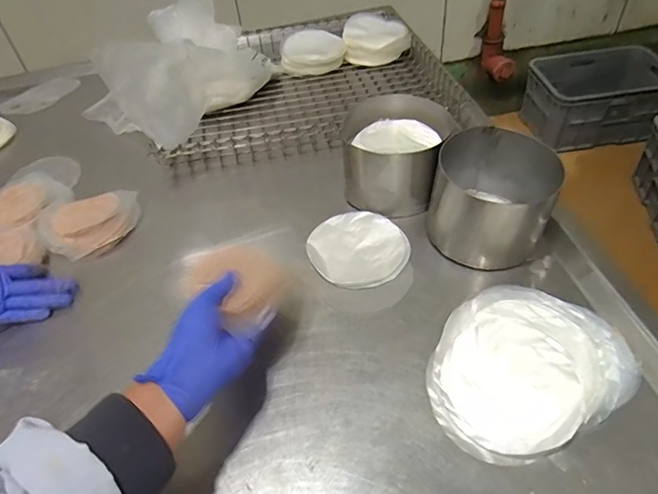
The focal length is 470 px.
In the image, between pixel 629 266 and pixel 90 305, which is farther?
pixel 629 266

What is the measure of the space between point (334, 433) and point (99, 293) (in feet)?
1.138

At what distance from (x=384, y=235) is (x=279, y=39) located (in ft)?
2.135

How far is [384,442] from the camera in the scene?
1.456 ft

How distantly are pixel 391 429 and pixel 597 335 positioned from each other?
9.11 inches

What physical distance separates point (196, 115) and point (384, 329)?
1.533ft

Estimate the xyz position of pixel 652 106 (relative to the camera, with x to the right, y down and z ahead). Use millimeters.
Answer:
(1271, -551, 1867)

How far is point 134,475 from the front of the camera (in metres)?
0.339

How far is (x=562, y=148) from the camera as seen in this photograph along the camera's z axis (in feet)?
6.484

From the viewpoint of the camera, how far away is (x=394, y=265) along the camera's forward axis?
1.900 feet

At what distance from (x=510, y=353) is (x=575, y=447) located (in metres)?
0.096

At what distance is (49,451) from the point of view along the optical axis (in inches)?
12.48

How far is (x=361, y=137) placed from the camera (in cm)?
66.9

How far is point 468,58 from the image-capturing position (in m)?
2.252

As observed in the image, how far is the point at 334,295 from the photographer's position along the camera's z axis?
1.822 feet

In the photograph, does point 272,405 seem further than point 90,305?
No

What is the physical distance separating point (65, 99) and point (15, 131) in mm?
122

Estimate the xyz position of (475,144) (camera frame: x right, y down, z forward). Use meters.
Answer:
(0.190, -0.133, 0.617)

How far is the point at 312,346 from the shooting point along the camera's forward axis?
1.701 ft

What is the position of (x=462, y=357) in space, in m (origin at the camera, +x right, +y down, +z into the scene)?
(0.133, 0.110, 0.473)

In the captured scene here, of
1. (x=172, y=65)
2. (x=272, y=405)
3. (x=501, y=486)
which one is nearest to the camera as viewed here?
(x=501, y=486)

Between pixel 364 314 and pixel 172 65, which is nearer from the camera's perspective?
pixel 364 314

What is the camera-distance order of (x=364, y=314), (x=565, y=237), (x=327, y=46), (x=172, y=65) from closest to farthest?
(x=364, y=314), (x=565, y=237), (x=172, y=65), (x=327, y=46)
